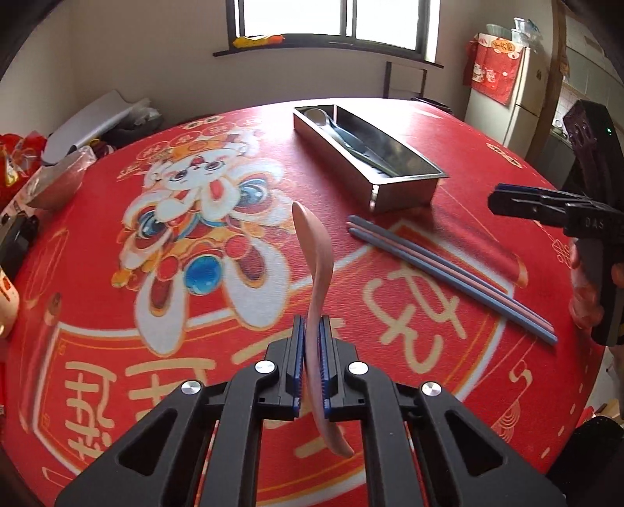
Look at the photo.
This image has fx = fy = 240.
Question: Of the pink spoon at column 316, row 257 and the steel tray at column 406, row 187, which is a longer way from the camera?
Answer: the steel tray

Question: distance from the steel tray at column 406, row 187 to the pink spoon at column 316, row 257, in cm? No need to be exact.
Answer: roughly 13cm

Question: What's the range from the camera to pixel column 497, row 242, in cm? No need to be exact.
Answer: roughly 20cm

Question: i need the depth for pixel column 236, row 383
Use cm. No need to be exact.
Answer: roughly 7cm

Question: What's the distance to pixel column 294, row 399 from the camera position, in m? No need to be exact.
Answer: roughly 0.07m

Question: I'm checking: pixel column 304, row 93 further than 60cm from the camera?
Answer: yes

